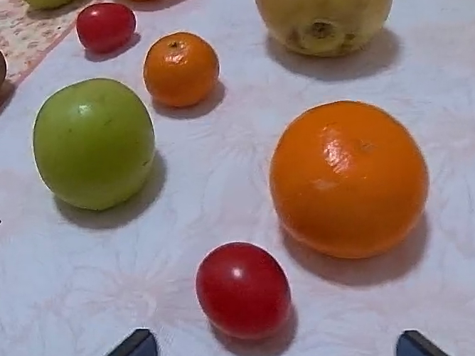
Answer right or left: where is the large orange @ x=346, y=166 relative to the bigger green apple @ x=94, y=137 in the photo?
Right
In the robot's view, is the large orange @ x=346, y=166 narrower than 3 inches? (Y/N)
Y
